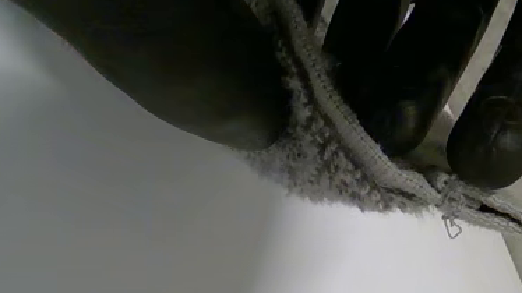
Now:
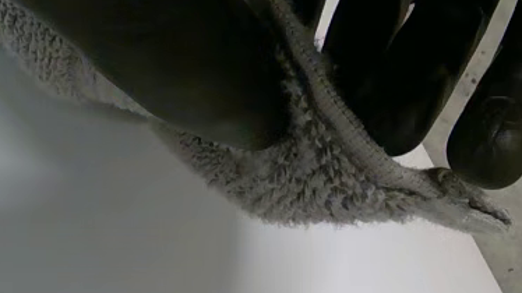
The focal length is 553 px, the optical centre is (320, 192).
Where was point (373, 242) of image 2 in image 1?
[420, 250]
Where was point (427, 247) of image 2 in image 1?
[471, 264]
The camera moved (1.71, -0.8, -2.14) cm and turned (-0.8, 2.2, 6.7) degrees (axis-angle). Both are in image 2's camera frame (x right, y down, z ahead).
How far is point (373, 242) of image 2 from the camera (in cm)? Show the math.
Match in image 1: (420, 250)
Lens distortion: small
Corrected for the turn = (420, 250) rotated by (0.8, -2.2, -6.7) degrees = (404, 231)
Parallax in x = 404 − 373 = 31 px
Pixels from centre = 404 − 320 = 84 px
Depth = (focal length × move right − pixels from centre × move ahead) ÷ parallax = (553 × 1.71 − 84 × (-2.14)) ÷ 31 = (945.63 − (-179.76)) ÷ 31 = 1125.39 ÷ 31 = 36.3 cm
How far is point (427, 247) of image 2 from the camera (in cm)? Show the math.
Match in image 1: (471, 264)
Lens distortion: small
Corrected for the turn = (471, 264) rotated by (0.8, -2.2, -6.7) degrees = (455, 239)
Parallax in x = 455 − 427 = 28 px
Pixels from centre = 455 − 320 = 135 px
Depth = (focal length × move right − pixels from centre × move ahead) ÷ parallax = (553 × 1.71 − 135 × (-2.14)) ÷ 28 = (945.63 − (-288.9)) ÷ 28 = 1234.53 ÷ 28 = 44.1 cm
